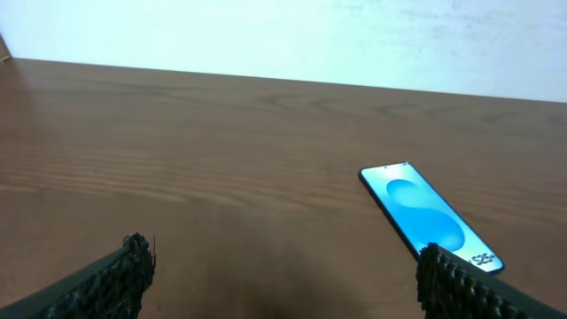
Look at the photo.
[INFO] the phone left/right of gripper: right
[INFO] forward gap from the jaw tips along the gripper's axis to the phone: 17.2 centimetres
